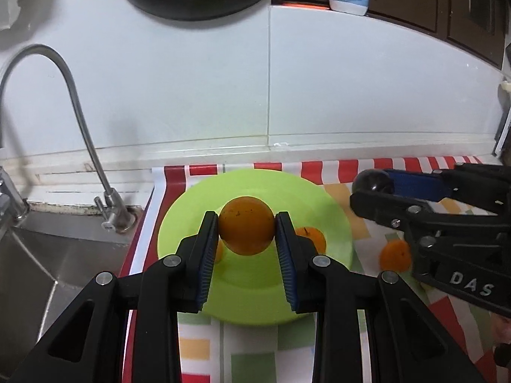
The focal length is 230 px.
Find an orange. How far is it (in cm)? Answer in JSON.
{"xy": [245, 222], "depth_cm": 10.7}
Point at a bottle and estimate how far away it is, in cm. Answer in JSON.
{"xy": [343, 1], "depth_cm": 24.4}
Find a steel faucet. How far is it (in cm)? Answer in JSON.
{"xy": [116, 215], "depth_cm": 26.0}
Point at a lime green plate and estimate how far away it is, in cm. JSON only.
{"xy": [245, 291], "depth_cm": 19.5}
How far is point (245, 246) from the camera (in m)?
0.106
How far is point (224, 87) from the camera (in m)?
0.293
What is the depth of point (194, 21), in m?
0.240
